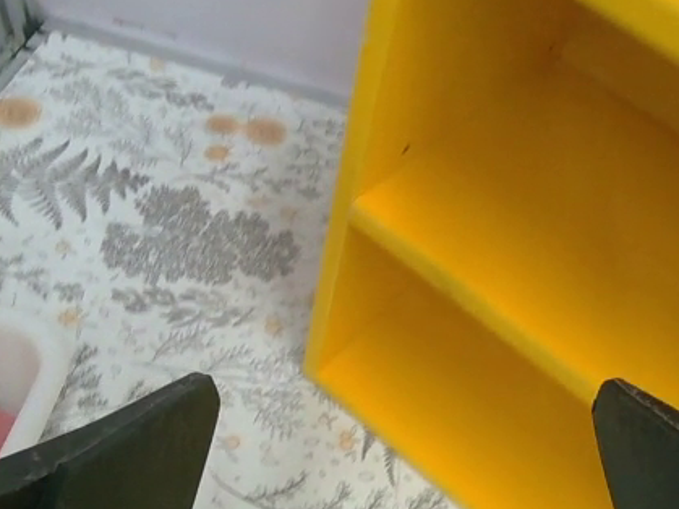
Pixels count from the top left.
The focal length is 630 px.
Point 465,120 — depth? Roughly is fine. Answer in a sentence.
Point 465,120 sits 14 inches from the camera.
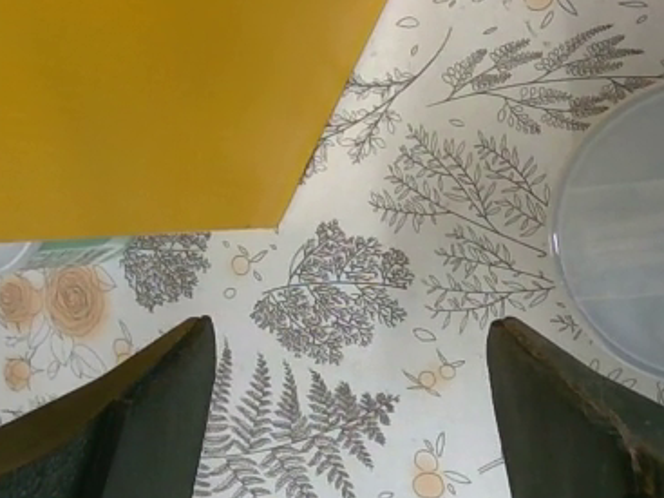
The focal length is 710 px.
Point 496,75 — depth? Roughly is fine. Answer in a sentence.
Point 496,75 sits 10 inches from the camera.
